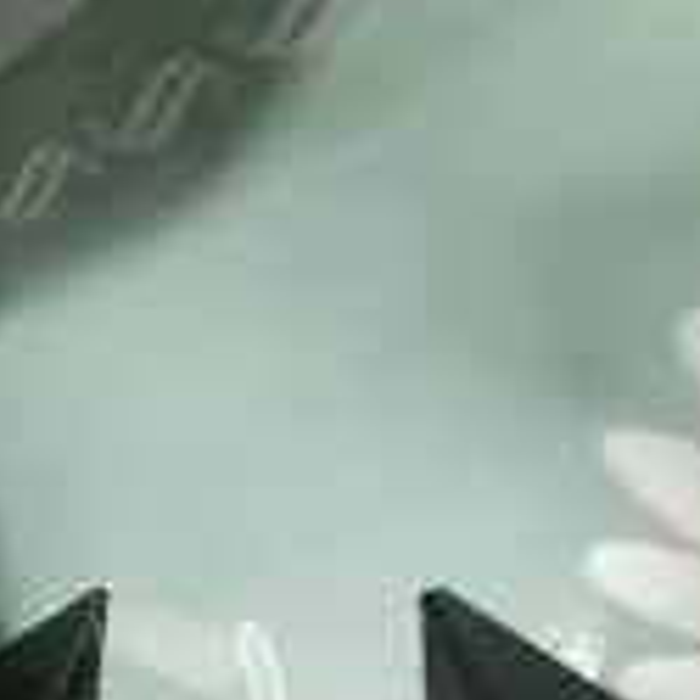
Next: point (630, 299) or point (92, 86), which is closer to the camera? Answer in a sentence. That would be point (630, 299).
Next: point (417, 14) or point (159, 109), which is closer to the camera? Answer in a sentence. That would be point (417, 14).
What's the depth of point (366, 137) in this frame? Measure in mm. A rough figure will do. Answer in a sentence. That's 187mm.
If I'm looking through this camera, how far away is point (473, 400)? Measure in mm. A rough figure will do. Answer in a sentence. That's 196mm.
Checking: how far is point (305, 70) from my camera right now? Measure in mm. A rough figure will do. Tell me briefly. 187mm.
